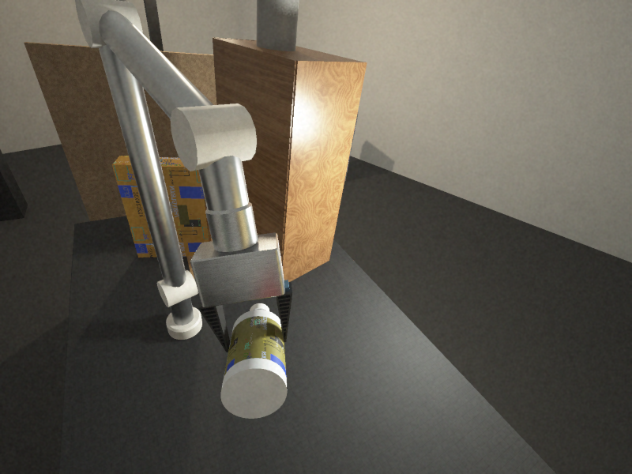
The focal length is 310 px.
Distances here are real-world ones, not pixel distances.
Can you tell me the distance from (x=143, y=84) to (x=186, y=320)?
50.3 centimetres

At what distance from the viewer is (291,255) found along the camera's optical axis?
2.699 ft

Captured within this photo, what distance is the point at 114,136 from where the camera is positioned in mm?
1195

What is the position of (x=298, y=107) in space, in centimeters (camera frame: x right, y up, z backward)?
(-3.4, 25.1, -59.0)

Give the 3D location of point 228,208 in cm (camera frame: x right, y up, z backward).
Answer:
(-8.8, 2.9, -30.8)

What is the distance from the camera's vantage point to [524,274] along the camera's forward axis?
2075 millimetres

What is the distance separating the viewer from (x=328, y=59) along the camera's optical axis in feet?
2.023

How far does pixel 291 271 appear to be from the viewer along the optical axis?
2.835ft

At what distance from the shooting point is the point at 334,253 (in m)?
1.016

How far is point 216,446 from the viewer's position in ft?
1.758

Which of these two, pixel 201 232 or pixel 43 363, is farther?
pixel 43 363

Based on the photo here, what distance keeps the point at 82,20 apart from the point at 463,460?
0.920 meters

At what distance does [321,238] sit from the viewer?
2.915 ft

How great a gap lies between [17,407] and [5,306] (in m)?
0.561

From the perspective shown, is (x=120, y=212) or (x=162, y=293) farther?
(x=120, y=212)

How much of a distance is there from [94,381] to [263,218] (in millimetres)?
489

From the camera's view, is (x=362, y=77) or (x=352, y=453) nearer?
(x=352, y=453)
